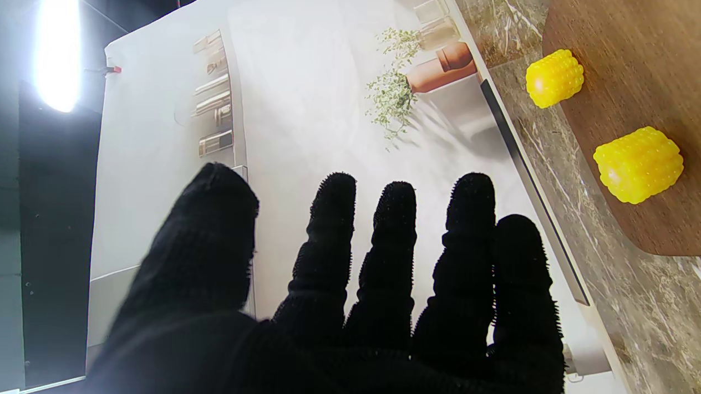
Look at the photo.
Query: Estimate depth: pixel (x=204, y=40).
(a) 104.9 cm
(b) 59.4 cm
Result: a
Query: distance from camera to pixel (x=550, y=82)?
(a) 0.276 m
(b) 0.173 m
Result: a
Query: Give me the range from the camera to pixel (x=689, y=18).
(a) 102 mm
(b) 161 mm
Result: b
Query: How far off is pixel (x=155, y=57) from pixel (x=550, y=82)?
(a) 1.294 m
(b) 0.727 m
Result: a
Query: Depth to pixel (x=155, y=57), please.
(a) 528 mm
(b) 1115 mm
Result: b
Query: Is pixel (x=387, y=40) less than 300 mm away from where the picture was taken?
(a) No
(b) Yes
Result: a
